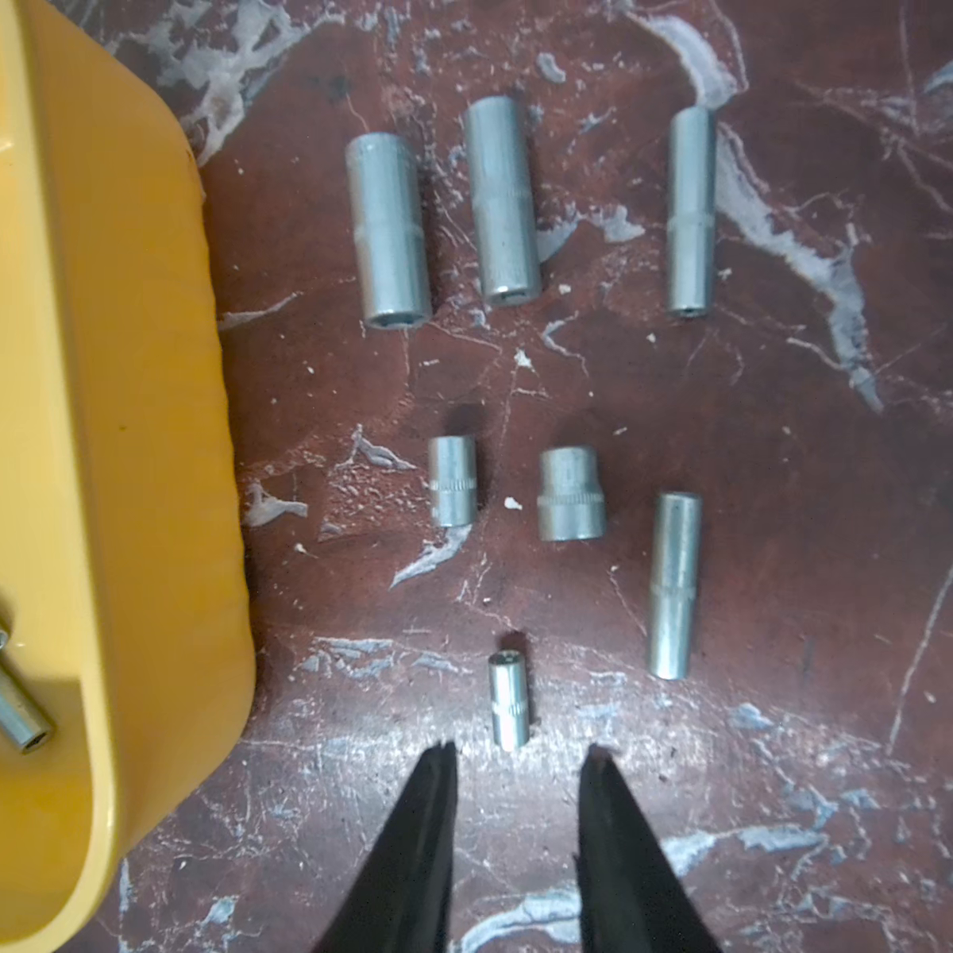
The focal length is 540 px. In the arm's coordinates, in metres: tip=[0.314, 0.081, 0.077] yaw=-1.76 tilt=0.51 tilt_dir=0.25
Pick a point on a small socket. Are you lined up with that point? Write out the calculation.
Small socket: at (509, 701)
Spot straight below the gripper: (566, 648)
Error right in the image: about -0.016 m
Error up in the image: about -0.013 m
Image right, in the arm's axes = (cos(yaw), sin(yaw)) = (cos(-1.76), sin(-1.76)) = (-0.188, -0.982)
Image up, in the arm's axes = (-sin(yaw), cos(yaw)) = (0.982, -0.188)
Move = error right * image right + error up * image up = -0.016 * (-0.188, -0.982) + (-0.013) * (0.982, -0.188) = (-0.010, 0.018) m
Target = tip + move = (0.314, 0.081) + (-0.010, 0.018) = (0.304, 0.099) m
Length of the move = sqrt((-0.010)^2 + 0.018^2) = 0.021 m
Lined up (within 0.02 m)? 0.021 >= 0.02, so no
